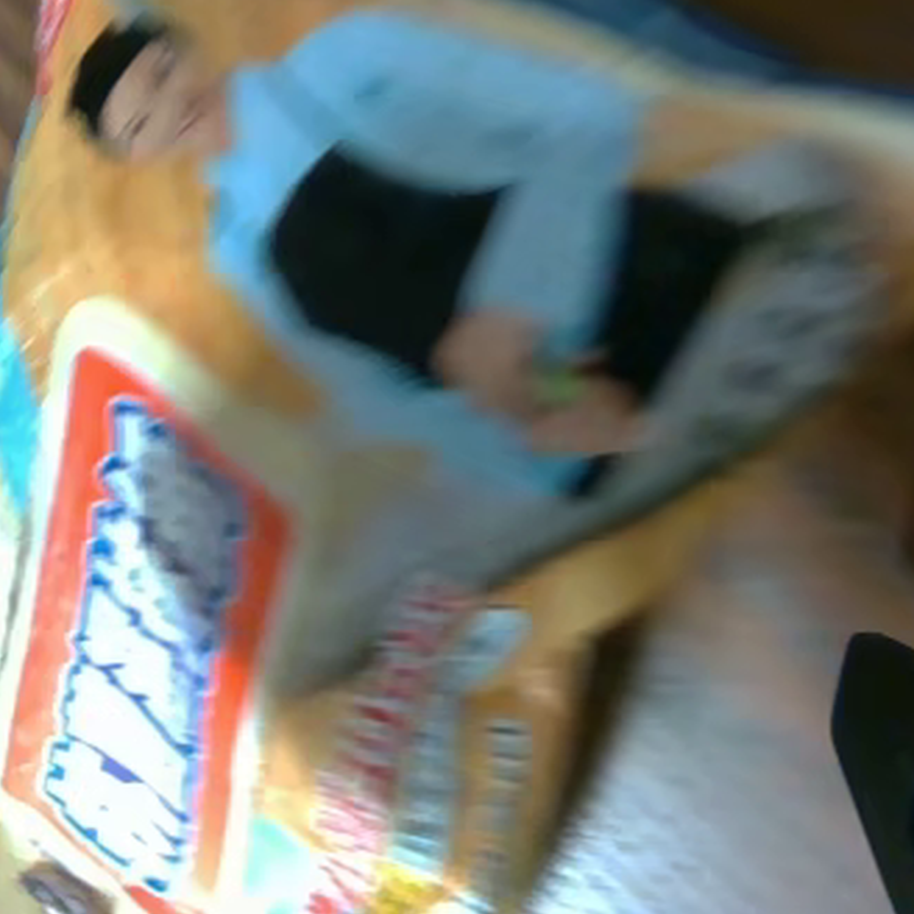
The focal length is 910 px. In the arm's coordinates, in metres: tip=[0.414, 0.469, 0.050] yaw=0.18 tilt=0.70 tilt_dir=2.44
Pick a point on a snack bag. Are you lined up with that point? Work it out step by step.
Snack bag: pixel (461, 246)
Going straight down, the gripper lands at: (363, 736)
Gap right in the image ≈ 0.014 m
Gap up in the image ≈ 0.051 m
Image right, in the arm's axes = (cos(yaw), sin(yaw)) = (cos(0.18), sin(0.18)) = (0.984, 0.179)
Image up, in the arm's axes = (-sin(yaw), cos(yaw)) = (-0.179, 0.984)
Move = gap right * image right + gap up * image up = 0.014 * (0.984, 0.179) + 0.051 * (-0.179, 0.984) = (0.005, 0.053) m
New position = tip + move = (0.414, 0.469) + (0.005, 0.053) = (0.419, 0.522) m
Distance to move = sqrt(0.005^2 + 0.053^2) = 0.053 m
Lined up (within 0.02 m)? 0.053 >= 0.02, so no
